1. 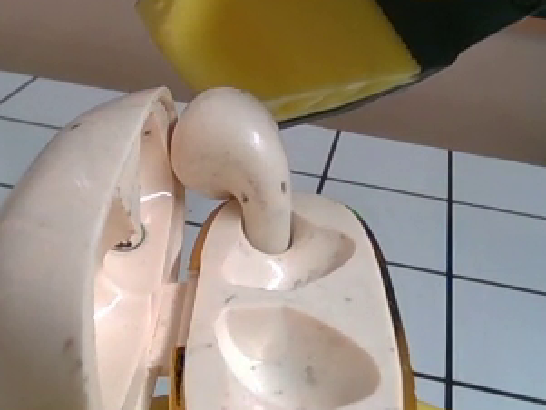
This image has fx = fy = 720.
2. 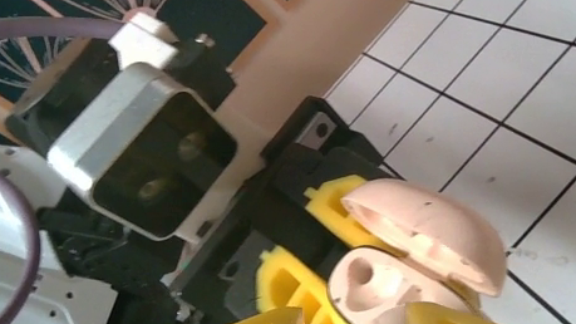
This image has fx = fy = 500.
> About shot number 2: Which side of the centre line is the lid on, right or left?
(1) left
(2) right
2
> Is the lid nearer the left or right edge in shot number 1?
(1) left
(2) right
1
